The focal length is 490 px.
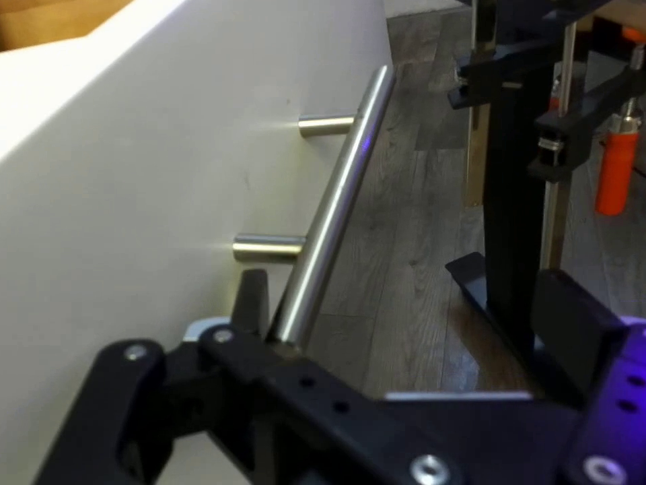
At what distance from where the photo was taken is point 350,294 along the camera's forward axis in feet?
3.799

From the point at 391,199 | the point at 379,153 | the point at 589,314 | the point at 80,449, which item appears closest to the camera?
the point at 80,449

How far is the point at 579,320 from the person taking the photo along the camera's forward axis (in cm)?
13.6

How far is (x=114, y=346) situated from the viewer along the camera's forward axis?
10.6 cm

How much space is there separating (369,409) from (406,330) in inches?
39.30

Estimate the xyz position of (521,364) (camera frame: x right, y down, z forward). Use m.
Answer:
(0.354, 0.218, 0.890)

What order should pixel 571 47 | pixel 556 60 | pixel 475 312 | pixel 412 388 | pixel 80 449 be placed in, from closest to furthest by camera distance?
pixel 80 449 → pixel 571 47 → pixel 556 60 → pixel 412 388 → pixel 475 312

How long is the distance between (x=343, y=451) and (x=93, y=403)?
4.8 centimetres

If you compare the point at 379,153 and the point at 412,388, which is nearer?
the point at 412,388

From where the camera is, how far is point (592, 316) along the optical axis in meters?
0.131

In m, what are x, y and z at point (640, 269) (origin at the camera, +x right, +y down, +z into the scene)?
(0.651, 0.056, 1.028)

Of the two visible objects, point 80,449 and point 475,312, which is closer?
point 80,449

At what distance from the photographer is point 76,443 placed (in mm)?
81

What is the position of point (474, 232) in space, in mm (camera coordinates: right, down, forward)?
(368, -25, 1210)

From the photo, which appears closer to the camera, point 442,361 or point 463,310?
point 442,361

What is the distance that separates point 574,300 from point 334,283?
41.68 inches

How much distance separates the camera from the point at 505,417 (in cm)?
9.3

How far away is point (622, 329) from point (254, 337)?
0.092 meters

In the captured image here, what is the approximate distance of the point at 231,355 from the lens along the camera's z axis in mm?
107

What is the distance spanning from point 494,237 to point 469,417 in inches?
28.88

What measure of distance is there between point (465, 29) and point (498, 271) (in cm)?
146.8

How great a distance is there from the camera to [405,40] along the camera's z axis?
202.5 cm

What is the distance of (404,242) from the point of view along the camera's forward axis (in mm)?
1237
